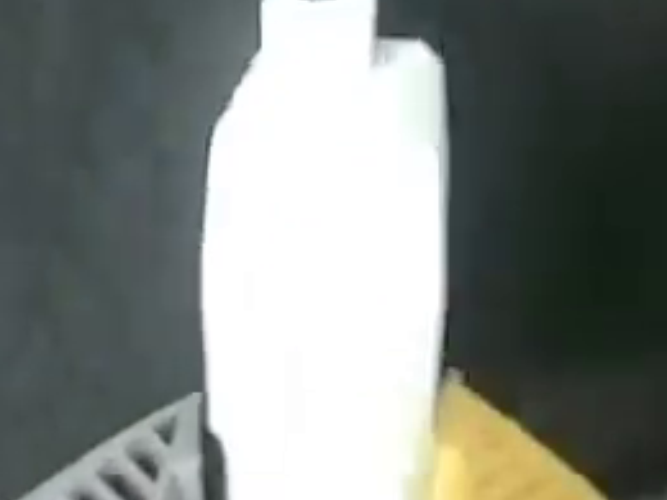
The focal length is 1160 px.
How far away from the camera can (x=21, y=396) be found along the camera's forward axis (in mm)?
139

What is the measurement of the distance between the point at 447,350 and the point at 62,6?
58mm

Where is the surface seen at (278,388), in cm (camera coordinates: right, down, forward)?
(-0.5, 1.3, 11.0)

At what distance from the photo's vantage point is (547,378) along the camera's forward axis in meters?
0.14

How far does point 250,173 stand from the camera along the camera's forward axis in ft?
0.33

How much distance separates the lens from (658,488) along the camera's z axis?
148 millimetres

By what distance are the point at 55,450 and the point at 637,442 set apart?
0.07 metres

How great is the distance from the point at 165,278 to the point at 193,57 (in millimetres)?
27

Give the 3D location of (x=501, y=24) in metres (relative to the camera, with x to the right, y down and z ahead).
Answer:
(0.016, -0.022, 0.115)

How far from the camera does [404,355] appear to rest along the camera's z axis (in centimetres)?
10.8

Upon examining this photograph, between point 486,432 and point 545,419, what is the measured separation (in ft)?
0.07

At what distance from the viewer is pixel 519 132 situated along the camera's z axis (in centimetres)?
12.1

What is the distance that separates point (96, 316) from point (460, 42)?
52mm

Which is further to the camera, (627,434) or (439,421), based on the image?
(627,434)

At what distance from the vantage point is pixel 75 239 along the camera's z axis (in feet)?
0.42

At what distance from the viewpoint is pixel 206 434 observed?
0.389 ft

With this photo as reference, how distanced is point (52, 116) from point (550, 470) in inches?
2.43

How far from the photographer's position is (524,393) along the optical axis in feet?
0.46

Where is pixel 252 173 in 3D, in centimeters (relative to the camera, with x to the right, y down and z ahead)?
(-0.7, -0.7, 10.0)

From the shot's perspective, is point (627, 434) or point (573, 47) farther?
point (627, 434)
